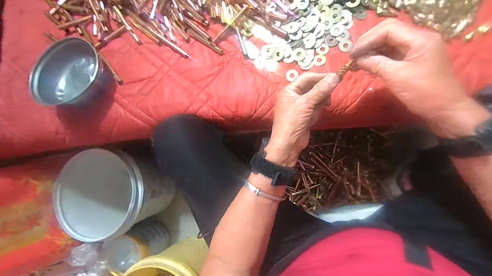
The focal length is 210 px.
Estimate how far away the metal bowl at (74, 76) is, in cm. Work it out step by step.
Edge pixels: (28, 78), (110, 78)
Real span ≈ 15.8 cm
Span in the image = 110 − 28 = 82 px
Depth = focal length × real span ÷ span in the image = 210 × 15.8 ÷ 82 = 40.5 cm
